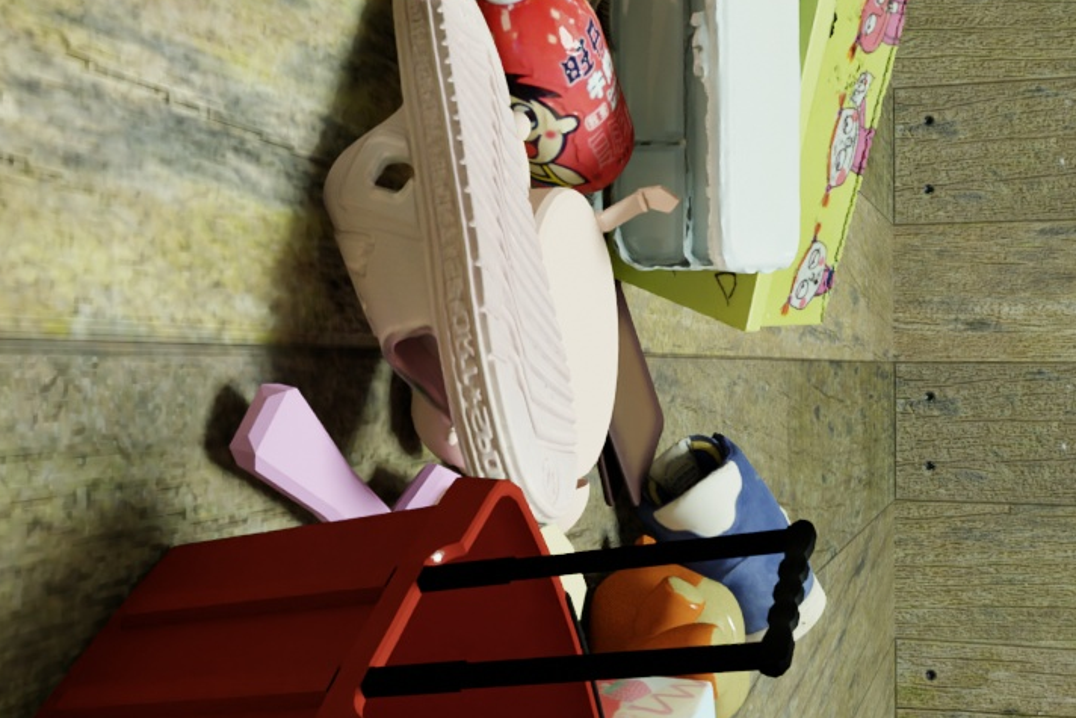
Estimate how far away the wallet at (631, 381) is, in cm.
82.9
